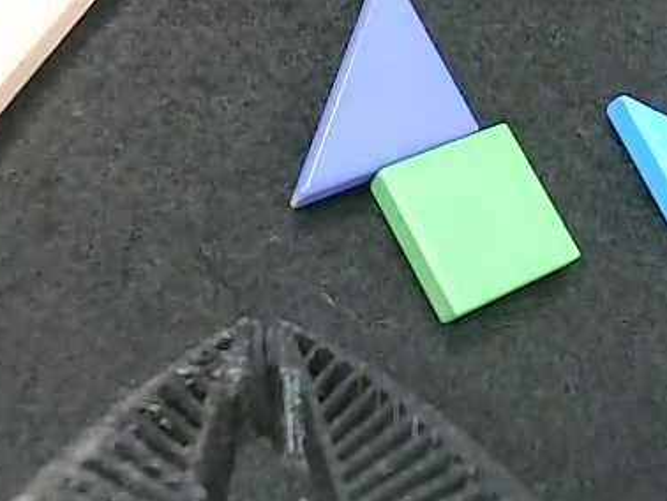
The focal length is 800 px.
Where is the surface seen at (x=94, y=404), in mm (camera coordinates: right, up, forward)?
(-45, -29, 150)

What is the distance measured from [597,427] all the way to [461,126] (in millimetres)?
73

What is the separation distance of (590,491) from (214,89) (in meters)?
0.12

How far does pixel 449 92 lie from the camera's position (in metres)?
0.18

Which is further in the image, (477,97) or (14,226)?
(477,97)

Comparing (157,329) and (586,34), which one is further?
(586,34)

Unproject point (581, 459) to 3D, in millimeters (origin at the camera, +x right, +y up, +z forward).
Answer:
(53, -45, 172)

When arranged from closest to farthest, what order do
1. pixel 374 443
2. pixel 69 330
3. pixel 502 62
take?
pixel 374 443 → pixel 69 330 → pixel 502 62

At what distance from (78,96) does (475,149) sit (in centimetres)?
8.6

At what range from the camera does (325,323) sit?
16.7 centimetres

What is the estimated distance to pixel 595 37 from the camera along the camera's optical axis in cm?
20.9

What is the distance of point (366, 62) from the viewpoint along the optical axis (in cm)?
18.1

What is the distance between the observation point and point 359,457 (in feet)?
0.34

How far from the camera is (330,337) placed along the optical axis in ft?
0.54

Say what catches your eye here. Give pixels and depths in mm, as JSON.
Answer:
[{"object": "purple triangle", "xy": [392, 94], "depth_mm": 180}]

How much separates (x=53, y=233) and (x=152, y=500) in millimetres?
79

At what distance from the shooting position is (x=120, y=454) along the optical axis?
0.10 metres

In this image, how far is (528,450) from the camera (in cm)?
17.0
